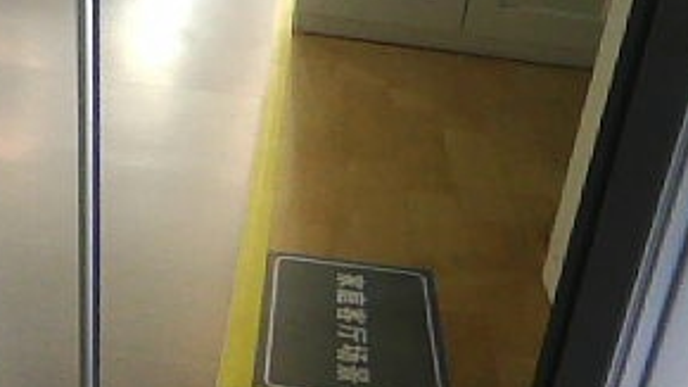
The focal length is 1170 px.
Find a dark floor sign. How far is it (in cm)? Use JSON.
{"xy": [352, 331], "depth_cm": 196.4}
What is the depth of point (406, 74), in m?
3.198
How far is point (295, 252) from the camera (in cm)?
218.8
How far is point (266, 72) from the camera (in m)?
3.073
